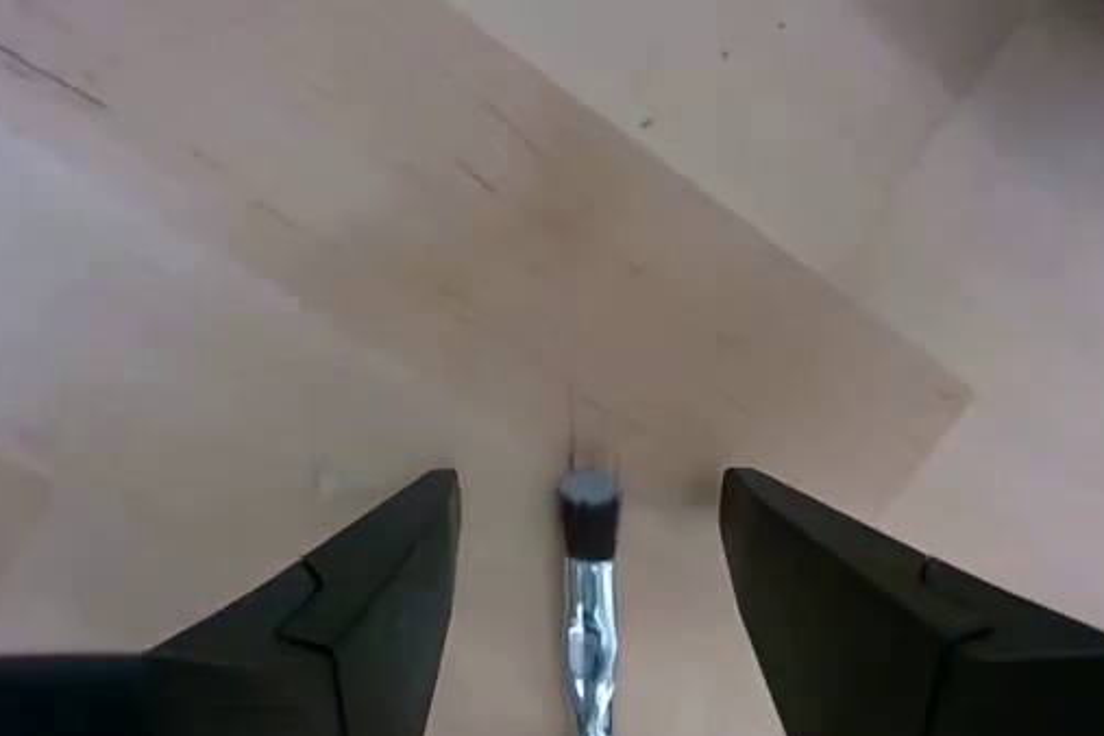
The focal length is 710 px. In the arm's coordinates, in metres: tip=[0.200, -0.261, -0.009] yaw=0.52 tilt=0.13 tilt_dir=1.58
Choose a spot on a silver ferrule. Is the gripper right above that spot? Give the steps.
Silver ferrule: pixel (593, 632)
Where the gripper would land: (602, 493)
Gap right in the picture ≈ -0.001 m
Gap up in the picture ≈ -0.026 m
Picture right, in the arm's axes = (cos(yaw), sin(yaw)) = (cos(0.52), sin(0.52)) = (0.868, 0.497)
Picture up, in the arm's axes = (-sin(yaw), cos(yaw)) = (-0.497, 0.868)
Move = gap right × picture right + gap up × picture up = -0.001 × (0.868, 0.497) + (-0.026) × (-0.497, 0.868) = (0.012, -0.023) m
Goal = tip + move = (0.200, -0.261) + (0.012, -0.023) = (0.212, -0.284) m
Length of the move = √(0.012² + (-0.023)²) = 0.026 m
Lined up (within 0.02 m)? 0.026 ≥ 0.02, so no
